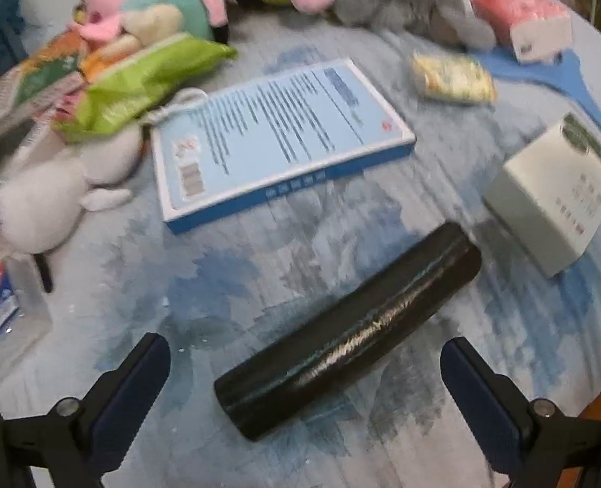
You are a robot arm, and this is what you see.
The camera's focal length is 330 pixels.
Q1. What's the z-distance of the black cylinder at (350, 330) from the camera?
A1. 14.6cm

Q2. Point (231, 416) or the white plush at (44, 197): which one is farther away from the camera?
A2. The white plush at (44, 197)

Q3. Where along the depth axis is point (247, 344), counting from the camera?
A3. 16.7cm

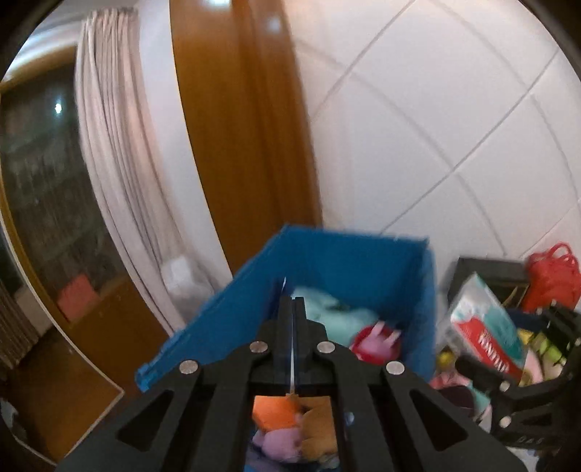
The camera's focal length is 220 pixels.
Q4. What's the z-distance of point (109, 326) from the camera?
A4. 89.7cm

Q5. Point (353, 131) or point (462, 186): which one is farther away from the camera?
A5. Point (353, 131)

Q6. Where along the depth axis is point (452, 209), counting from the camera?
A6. 32.7cm

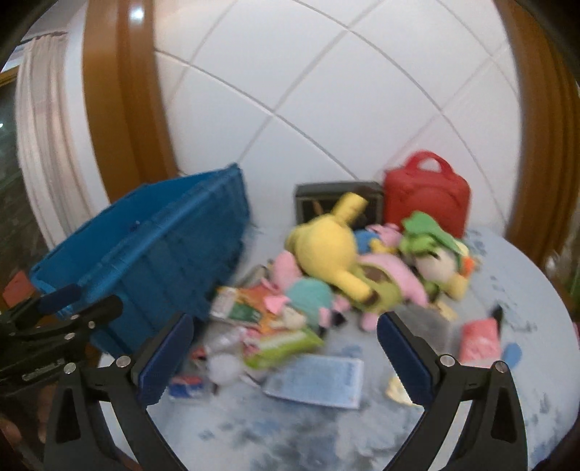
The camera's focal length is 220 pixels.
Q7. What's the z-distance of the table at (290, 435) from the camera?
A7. 27.3cm

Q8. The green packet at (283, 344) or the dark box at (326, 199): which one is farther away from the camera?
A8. The dark box

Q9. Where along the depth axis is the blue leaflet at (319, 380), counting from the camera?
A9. 34.1cm

